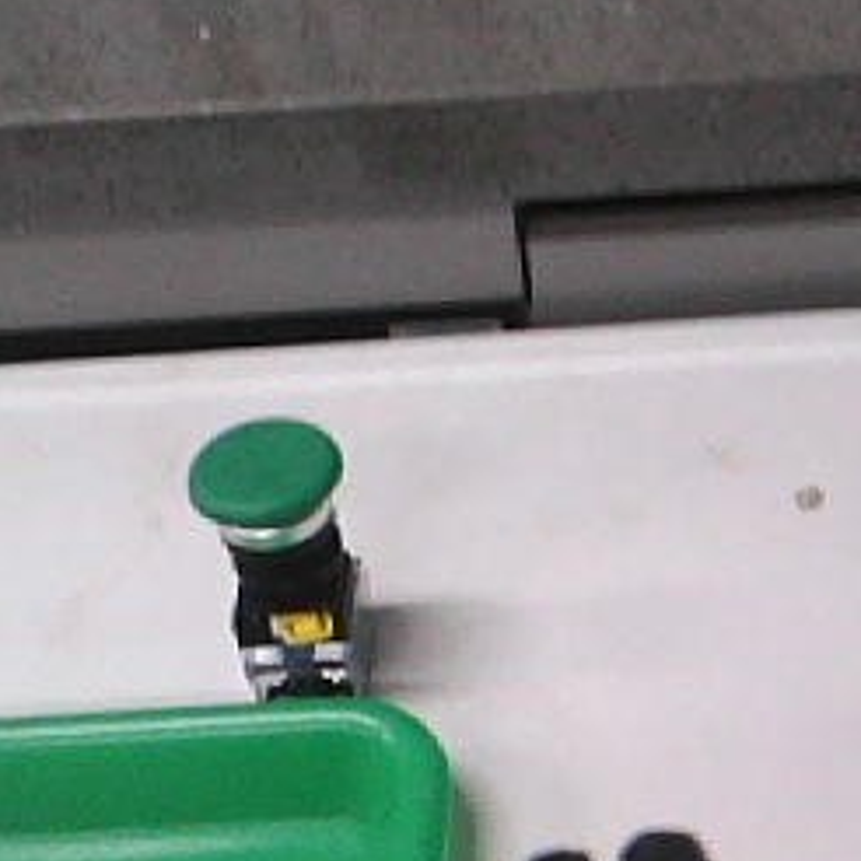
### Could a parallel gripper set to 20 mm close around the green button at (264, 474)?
No.

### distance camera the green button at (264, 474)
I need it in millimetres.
426 mm.

